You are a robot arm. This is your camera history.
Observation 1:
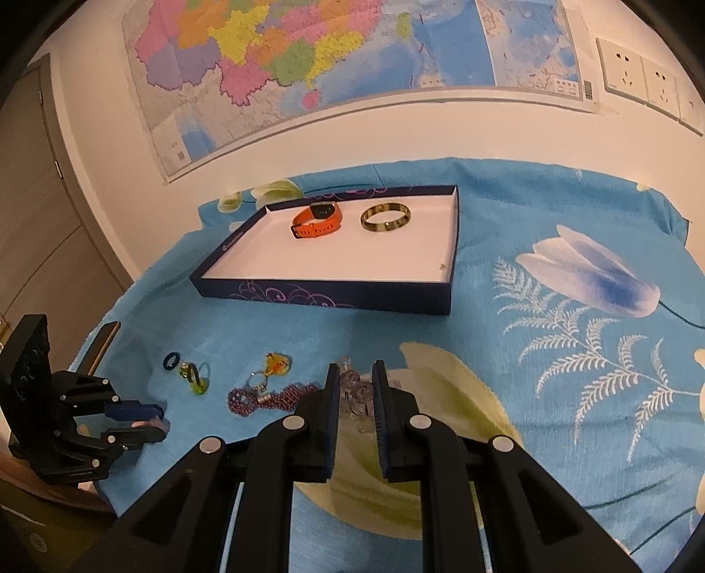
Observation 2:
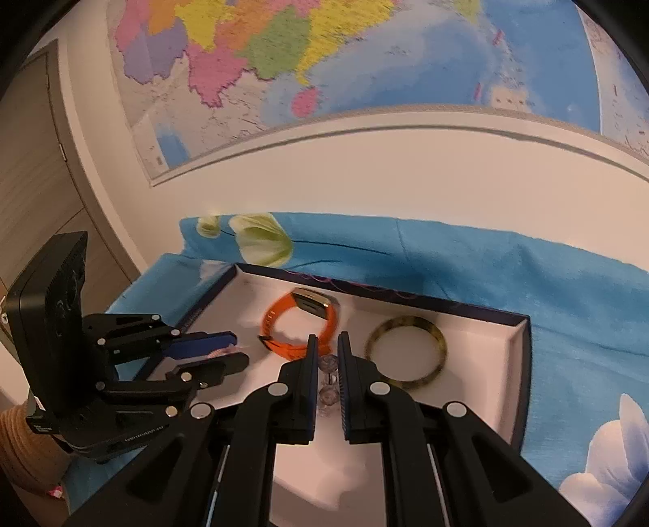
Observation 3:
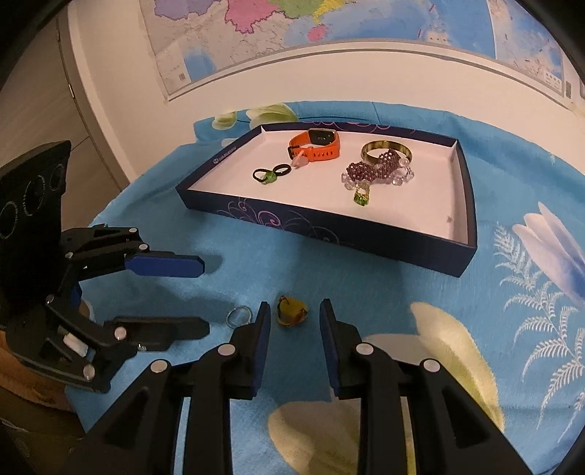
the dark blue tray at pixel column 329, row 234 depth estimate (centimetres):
16.2
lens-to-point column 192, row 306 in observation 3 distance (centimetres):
15.7
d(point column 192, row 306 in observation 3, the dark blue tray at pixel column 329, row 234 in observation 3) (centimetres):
11.8
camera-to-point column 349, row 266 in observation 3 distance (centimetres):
15.2
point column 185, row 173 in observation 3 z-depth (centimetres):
32.6
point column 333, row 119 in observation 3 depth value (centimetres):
32.0
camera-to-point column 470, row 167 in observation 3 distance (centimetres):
19.7
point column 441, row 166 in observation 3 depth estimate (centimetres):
20.7
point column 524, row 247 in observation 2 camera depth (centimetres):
16.9
